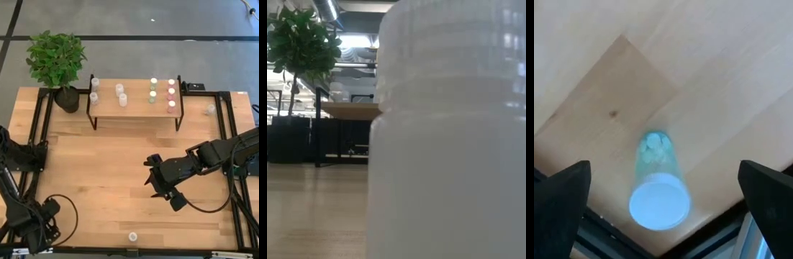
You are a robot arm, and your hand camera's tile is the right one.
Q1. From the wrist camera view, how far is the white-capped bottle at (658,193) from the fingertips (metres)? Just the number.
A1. 0.015

